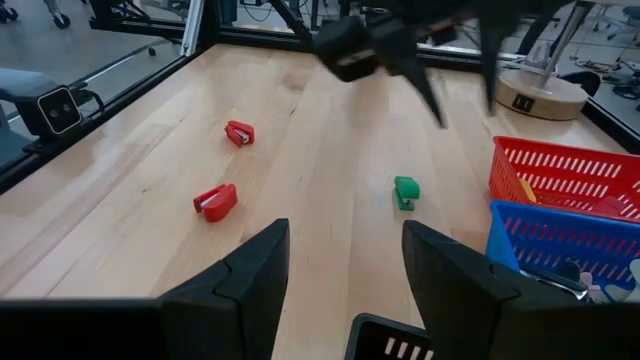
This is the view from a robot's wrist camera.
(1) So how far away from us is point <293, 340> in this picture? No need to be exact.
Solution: Roughly 0.21 m.
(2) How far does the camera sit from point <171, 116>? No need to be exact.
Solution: Roughly 0.44 m.
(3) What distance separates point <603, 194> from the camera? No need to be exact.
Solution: Roughly 0.35 m.
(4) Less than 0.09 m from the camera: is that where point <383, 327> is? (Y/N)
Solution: N.
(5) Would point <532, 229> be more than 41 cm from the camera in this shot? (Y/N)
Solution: N.
